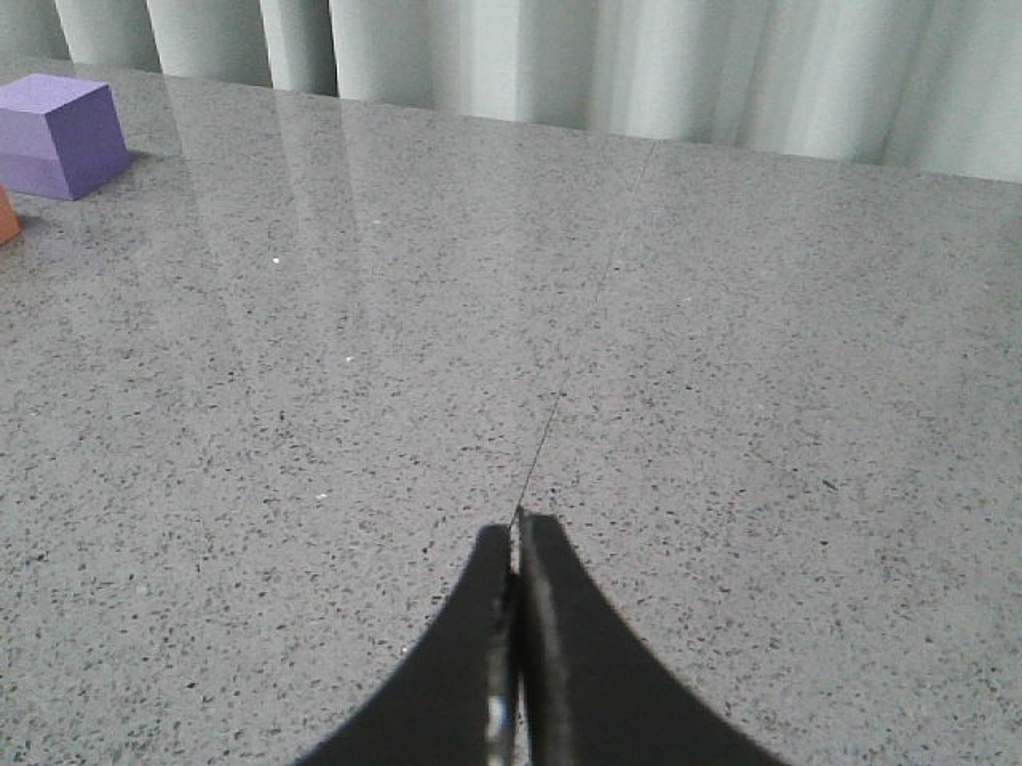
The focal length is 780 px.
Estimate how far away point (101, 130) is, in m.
0.536
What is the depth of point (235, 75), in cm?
73.7
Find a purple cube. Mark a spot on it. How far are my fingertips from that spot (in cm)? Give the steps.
Where the fingertips would meet: at (526, 580), depth ≈ 11.7 cm
Purple cube: at (61, 142), depth ≈ 50.5 cm
Ahead = object depth - fingertip depth = 50.5 - 11.7 = 38.8 cm
Right of the fingertips ≈ -28.6 cm
Down from the fingertips ≈ -17.3 cm
Straight-line distance = sqrt(ahead^2 + right^2 + down^2) = sqrt(38.8^2 + (-28.6)^2 + (-17.3)^2) = 51.2 cm
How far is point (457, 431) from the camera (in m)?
0.358
